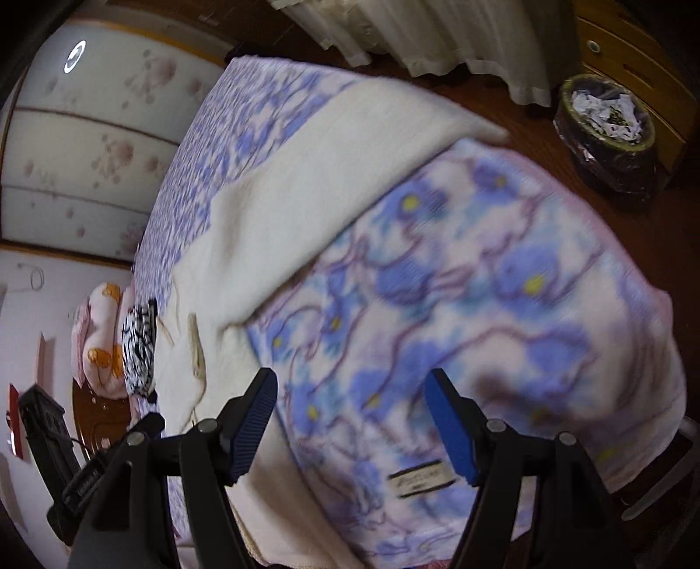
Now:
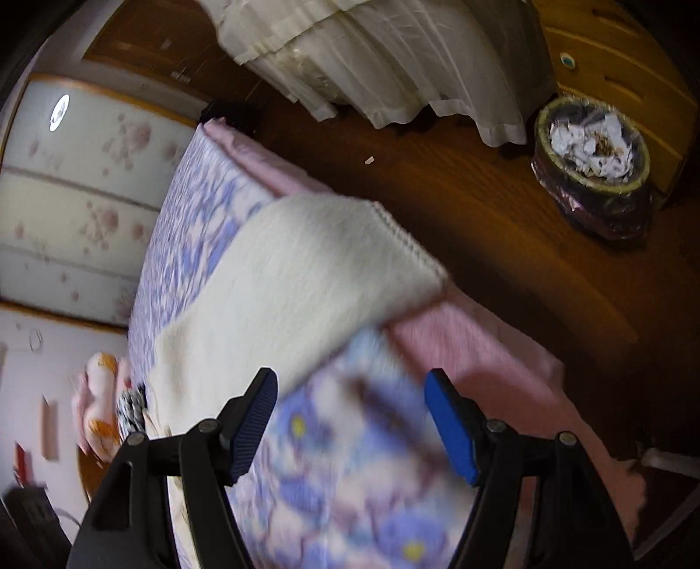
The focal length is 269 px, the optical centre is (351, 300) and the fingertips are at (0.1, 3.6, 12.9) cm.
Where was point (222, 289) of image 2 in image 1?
[313, 136]
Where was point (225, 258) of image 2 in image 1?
[315, 117]
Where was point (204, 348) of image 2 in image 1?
[278, 192]
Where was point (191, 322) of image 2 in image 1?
[263, 174]
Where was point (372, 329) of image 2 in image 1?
[470, 137]
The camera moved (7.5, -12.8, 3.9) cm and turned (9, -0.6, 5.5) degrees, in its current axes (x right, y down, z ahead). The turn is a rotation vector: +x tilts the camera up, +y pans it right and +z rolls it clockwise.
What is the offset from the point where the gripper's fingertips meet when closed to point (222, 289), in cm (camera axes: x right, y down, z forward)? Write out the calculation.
Match in image 1: (313, 136)
Lens distortion: too large to triangulate
Depth ~ 25.5 cm
Right of the camera ~ -13.3 cm
Down from the camera ~ -1.1 cm
From the fingertips = (right, down, depth) - fingertips = (-13.3, -1.1, 25.5) - (0.1, 3.6, 12.9) = (-13.4, -4.7, 12.6) cm
Between the fingers? no
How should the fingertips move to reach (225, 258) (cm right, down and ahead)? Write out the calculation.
Match in image 1: (315, 117)
Lens distortion: noticeable, but triangulation still works here
Without the rotation = (315, 117) rotated by (-9, 0.6, -5.5) degrees = (307, 177)
Disparity in x = 307 - 225 = 82 px
Pixels from centre = 307 - 351 = -44 px
Depth = (focal length * move right - pixels from centre * move ahead) / disparity = (269 * 7.5 - (-44) * 3.9) / 82 = (2017.5 - (-171.6)) / 82 = 2189.1 / 82 = 26.7 cm
Right of the camera ~ -13.6 cm
Down from the camera ~ -4.6 cm
From the fingertips = (right, down, depth) - fingertips = (-13.6, -4.6, 26.7) - (0.1, 3.6, 12.9) = (-13.7, -8.2, 13.8) cm
Between the fingers? no
